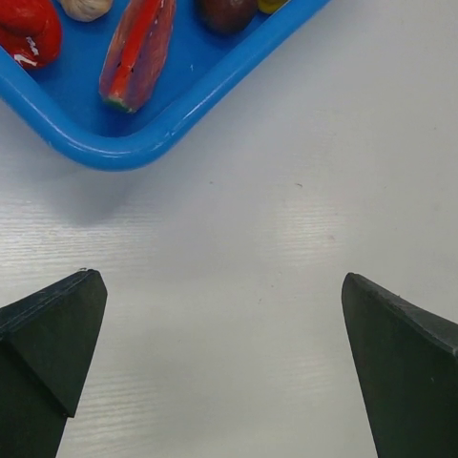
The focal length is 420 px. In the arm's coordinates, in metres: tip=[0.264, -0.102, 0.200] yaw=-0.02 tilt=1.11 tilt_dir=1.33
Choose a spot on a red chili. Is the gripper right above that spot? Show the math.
Red chili: at (19, 21)
Spot straight below the gripper: (135, 293)
Error right in the image ≈ -0.092 m
Error up in the image ≈ 0.170 m
Image right, in the arm's axes = (cos(yaw), sin(yaw)) = (cos(-0.02), sin(-0.02)) = (1.000, -0.020)
Image up, in the arm's axes = (-sin(yaw), cos(yaw)) = (0.020, 1.000)
Move = error right · image right + error up · image up = -0.092 · (1.000, -0.020) + 0.170 · (0.020, 1.000) = (-0.089, 0.172) m
Target = tip + move = (0.264, -0.102) + (-0.089, 0.172) = (0.175, 0.070) m
Distance to move = √((-0.089)² + 0.172²) = 0.194 m
Lined up (within 0.02 m)? 0.194 ≥ 0.02, so no
